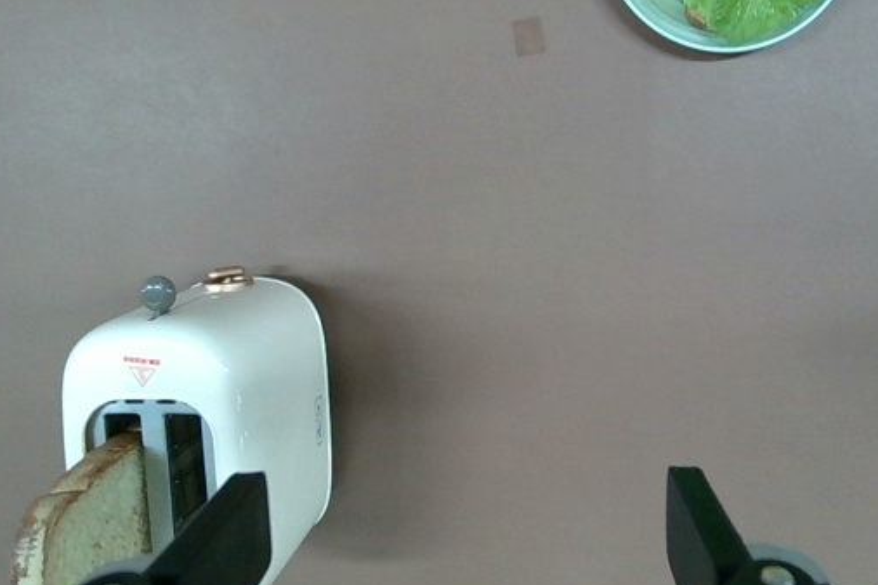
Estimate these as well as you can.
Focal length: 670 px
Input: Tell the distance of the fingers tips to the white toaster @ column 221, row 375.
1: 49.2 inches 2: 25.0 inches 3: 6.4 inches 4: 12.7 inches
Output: 4
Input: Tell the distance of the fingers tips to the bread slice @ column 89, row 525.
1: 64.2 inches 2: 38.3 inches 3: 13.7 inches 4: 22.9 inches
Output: 3
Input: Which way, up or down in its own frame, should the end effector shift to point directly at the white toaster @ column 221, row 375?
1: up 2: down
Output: 2
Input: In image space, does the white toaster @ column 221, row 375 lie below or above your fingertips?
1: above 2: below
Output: 1
